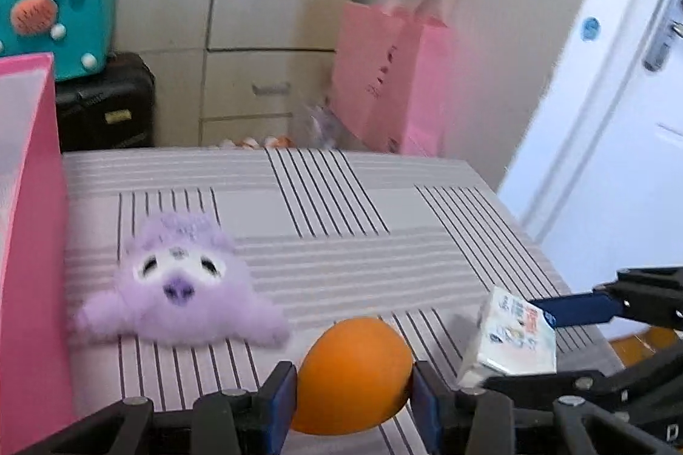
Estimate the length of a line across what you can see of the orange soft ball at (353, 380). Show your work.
Real size ≈ 4.0 cm
Endpoints: (347, 434), (361, 318)
Apparent size = sqrt((361 - 347)^2 + (434 - 318)^2) = 117 px
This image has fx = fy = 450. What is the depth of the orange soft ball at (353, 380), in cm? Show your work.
Distance = focal length * real size / apparent size = 450 * 4.0 / 117 = 15.4 cm
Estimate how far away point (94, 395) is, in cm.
19.4
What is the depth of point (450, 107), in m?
0.735
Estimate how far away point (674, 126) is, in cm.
64.9
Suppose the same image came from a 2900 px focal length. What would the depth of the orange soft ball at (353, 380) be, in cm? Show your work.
Distance = focal length * real size / apparent size = 2900 * 4.0 / 117 = 99.1 cm
